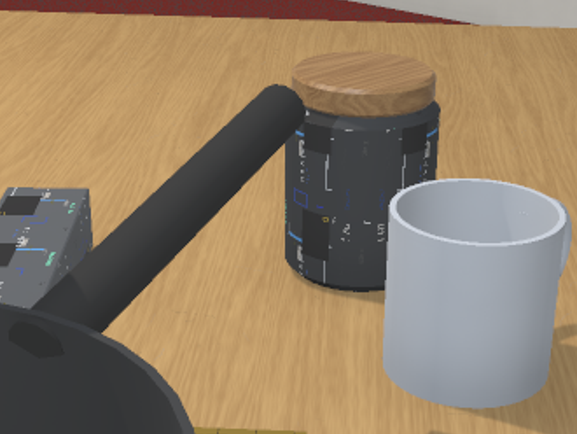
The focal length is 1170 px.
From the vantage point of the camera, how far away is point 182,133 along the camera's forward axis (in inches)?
34.65

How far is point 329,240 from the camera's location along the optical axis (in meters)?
0.62

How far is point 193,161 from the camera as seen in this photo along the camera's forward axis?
1.447 ft

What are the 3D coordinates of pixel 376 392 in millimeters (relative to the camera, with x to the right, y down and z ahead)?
(41, 82, 542)

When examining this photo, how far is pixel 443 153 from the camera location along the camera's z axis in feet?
2.77

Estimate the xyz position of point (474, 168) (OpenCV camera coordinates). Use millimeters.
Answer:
(130, -34, 817)

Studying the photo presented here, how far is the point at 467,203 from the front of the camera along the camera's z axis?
57.4 centimetres

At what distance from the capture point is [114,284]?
15.20 inches

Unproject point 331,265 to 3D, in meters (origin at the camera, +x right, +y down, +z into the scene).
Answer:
(0.023, 0.026, 0.630)

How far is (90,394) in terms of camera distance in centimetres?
36.2

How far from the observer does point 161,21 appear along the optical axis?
119.9 cm

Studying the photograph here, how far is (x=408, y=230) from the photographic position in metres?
0.52
